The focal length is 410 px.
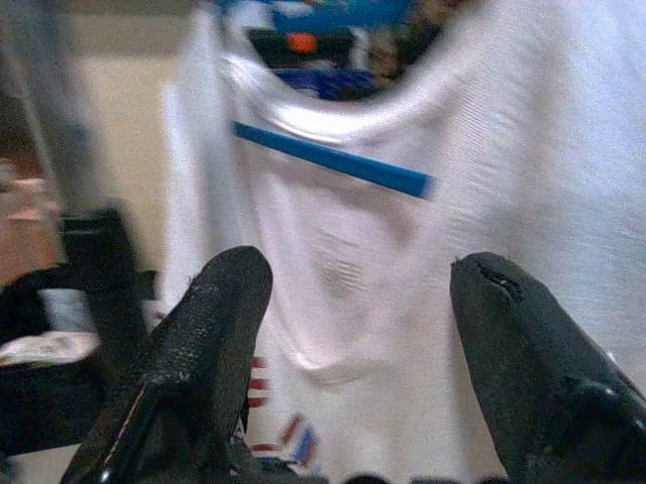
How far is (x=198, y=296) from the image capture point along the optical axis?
7.1cm

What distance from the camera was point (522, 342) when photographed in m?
0.07

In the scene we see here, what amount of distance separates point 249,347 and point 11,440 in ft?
3.90

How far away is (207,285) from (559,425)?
61 millimetres

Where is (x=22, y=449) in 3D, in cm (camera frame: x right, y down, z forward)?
(-70.4, 48.9, 93.5)

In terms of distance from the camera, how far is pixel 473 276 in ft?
0.28

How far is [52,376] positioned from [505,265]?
1085mm

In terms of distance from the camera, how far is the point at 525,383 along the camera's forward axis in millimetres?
66

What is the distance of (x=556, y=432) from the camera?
61mm

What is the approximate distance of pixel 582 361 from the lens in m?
0.06

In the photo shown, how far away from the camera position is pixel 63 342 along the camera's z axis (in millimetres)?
944

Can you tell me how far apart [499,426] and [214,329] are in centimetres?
5.4

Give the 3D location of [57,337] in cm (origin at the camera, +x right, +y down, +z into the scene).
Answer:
(-63.5, 23.2, 95.0)

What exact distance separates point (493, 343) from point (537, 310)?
11mm

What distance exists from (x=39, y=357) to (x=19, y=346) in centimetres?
6.4

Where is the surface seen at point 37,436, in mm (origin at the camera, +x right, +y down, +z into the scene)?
(-668, 457, 932)

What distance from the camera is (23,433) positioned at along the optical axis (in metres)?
0.93

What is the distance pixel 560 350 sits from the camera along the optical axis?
0.206 ft
